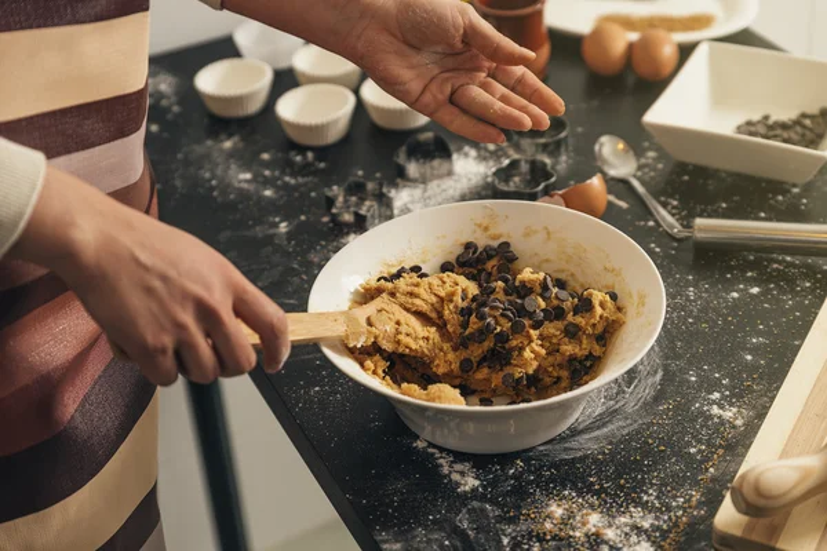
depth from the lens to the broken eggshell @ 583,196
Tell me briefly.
The camera is 104.1 centimeters from the broken eggshell @ 583,196.
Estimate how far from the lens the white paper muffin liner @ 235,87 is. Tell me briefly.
It's roughly 126.0 centimeters from the lens.
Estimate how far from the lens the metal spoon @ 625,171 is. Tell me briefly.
111.5 centimeters.
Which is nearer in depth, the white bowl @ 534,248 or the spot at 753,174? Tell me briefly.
The closer one is the white bowl @ 534,248.
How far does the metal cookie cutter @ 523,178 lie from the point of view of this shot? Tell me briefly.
Maybe 111.0 centimeters.
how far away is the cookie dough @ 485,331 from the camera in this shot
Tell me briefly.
Its depth is about 86.7 centimeters.
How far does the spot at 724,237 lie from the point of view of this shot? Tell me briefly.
It's 101.9 centimeters away.
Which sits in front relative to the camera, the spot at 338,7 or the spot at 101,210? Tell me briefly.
The spot at 101,210 is nearer the lens.
